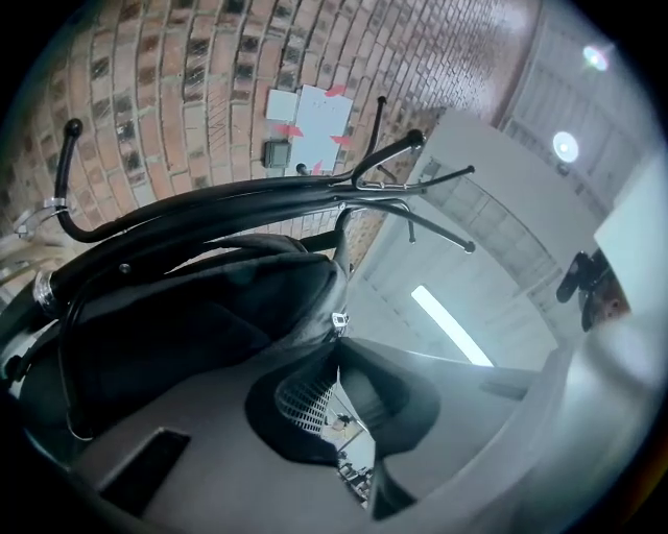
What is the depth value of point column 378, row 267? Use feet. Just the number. 7.3
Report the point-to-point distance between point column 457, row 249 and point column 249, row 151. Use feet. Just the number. 5.8
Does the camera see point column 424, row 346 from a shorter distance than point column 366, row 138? No
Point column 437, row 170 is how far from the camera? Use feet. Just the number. 3.9
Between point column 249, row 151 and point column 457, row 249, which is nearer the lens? point column 249, row 151
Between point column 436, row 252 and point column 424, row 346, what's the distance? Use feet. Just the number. 4.7
